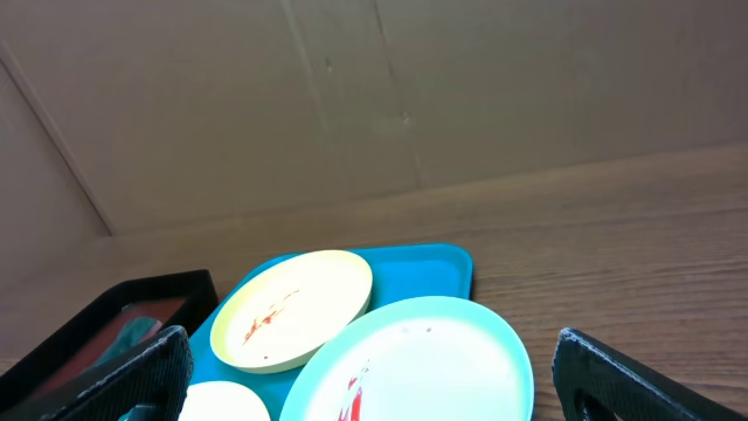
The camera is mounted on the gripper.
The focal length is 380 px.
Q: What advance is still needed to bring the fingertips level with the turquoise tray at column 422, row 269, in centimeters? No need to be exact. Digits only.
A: 29
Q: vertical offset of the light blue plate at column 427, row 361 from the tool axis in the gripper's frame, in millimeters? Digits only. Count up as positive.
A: -171
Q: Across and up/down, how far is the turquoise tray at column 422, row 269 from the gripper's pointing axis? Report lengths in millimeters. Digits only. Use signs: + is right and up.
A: (+57, -169)
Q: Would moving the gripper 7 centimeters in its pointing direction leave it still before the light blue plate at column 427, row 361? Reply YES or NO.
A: YES
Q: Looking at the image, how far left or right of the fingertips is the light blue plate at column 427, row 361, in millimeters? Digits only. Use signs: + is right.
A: +45
